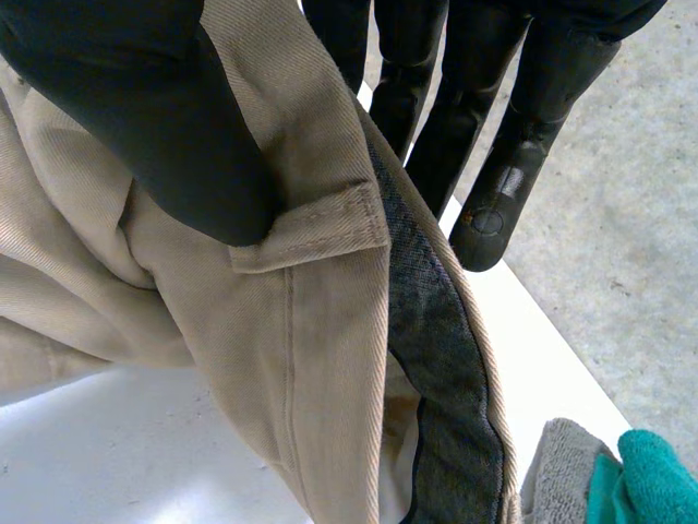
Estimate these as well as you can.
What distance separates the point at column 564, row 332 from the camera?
It's roughly 655 mm from the lens.
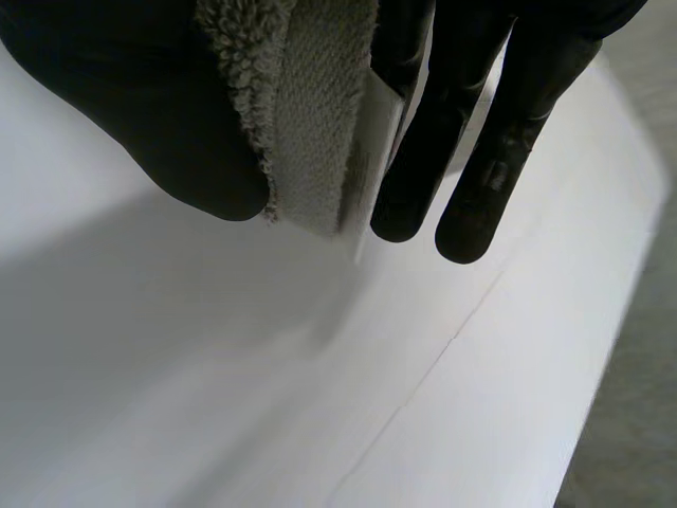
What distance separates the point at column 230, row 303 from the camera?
It's roughly 190 mm from the lens.
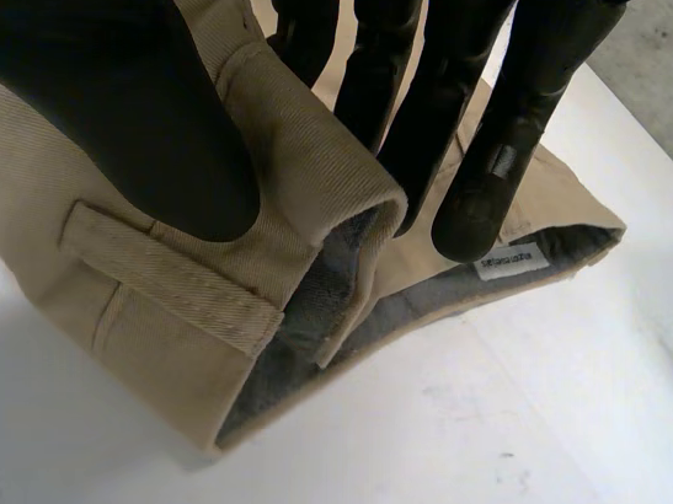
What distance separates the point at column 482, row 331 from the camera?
It's roughly 238 mm from the lens.
